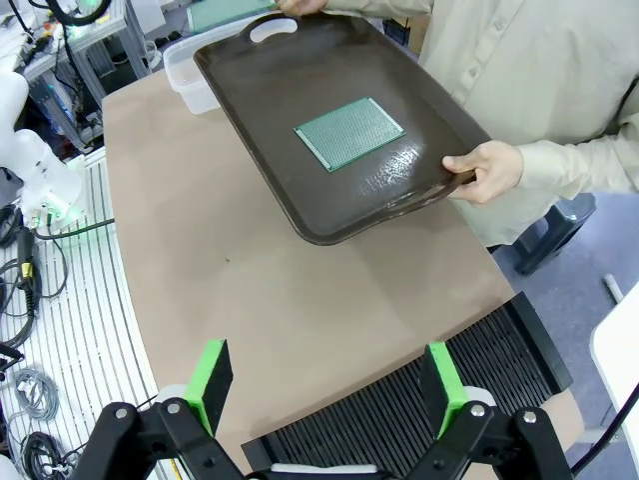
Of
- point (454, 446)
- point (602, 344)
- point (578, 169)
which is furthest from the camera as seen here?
point (602, 344)

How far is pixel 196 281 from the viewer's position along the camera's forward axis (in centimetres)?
57.8

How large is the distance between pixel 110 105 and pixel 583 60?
100.7 cm

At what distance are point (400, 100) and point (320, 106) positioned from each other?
0.125 metres

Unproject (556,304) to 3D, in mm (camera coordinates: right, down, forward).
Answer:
(1090, 264, 1404)

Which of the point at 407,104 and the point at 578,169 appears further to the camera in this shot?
the point at 407,104

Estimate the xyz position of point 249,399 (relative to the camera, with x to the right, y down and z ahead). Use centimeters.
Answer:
(-10.5, 22.5, 49.7)

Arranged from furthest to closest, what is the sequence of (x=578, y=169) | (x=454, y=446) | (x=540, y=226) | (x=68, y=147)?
(x=68, y=147)
(x=540, y=226)
(x=578, y=169)
(x=454, y=446)

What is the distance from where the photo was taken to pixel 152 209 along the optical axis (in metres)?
0.641

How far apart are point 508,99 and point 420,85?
0.468 ft

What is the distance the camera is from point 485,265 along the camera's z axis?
578 millimetres

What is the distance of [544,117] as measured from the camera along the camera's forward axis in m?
0.440

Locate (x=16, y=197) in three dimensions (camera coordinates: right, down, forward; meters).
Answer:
(-0.950, -0.155, 0.834)

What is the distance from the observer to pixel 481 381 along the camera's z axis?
1.571ft

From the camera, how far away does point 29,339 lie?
66.0 cm

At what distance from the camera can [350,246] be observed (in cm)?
59.9

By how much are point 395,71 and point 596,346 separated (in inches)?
24.02

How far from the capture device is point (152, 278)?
0.581 meters

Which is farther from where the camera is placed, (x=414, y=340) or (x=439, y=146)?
(x=414, y=340)

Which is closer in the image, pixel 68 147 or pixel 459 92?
pixel 459 92

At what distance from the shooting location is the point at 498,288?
0.559 m

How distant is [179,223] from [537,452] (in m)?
0.644

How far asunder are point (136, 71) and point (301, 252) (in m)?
1.536
